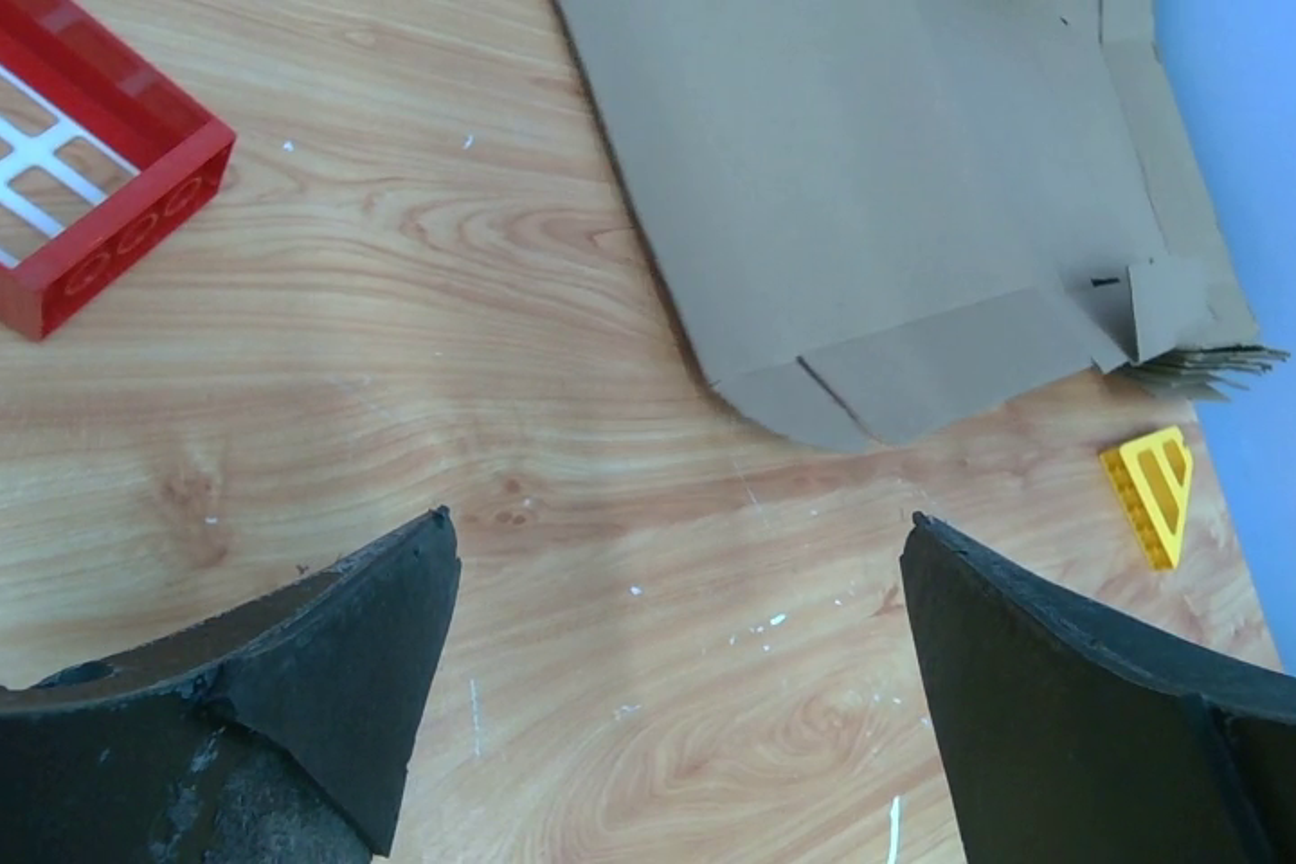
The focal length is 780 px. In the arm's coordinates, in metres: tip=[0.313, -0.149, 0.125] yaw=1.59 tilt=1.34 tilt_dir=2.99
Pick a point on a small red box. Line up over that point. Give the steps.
Small red box: pixel (35, 44)
Going straight down, the gripper lands at: (454, 613)
Error right in the picture ≈ -0.135 m
Error up in the picture ≈ 0.127 m
Picture right, in the arm's axes = (cos(yaw), sin(yaw)) = (cos(1.59), sin(1.59)) = (-0.019, 1.000)
Picture up, in the arm's axes = (-sin(yaw), cos(yaw)) = (-1.000, -0.019)
Move = error right × picture right + error up × picture up = -0.135 × (-0.019, 1.000) + 0.127 × (-1.000, -0.019) = (-0.124, -0.137) m
New position = tip + move = (0.313, -0.149) + (-0.124, -0.137) = (0.189, -0.286) m
Distance to move = √((-0.124)² + (-0.137)²) = 0.185 m
Lined up to begin with (within 0.02 m)? 0.185 ≥ 0.02, so no
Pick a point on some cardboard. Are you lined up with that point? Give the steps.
Cardboard: pixel (913, 180)
Going straight down, the gripper lands at: (454, 613)
Error right in the picture ≈ 0.232 m
Error up in the picture ≈ 0.273 m
Picture right, in the arm's axes = (cos(yaw), sin(yaw)) = (cos(1.59), sin(1.59)) = (-0.019, 1.000)
Picture up, in the arm's axes = (-sin(yaw), cos(yaw)) = (-1.000, -0.019)
Move = error right × picture right + error up × picture up = 0.232 × (-0.019, 1.000) + 0.273 × (-1.000, -0.019) = (-0.277, 0.227) m
New position = tip + move = (0.313, -0.149) + (-0.277, 0.227) = (0.036, 0.078) m
Distance to move = √((-0.277)² + 0.227²) = 0.358 m
Lined up (within 0.02 m)? 0.358 ≥ 0.02, so no
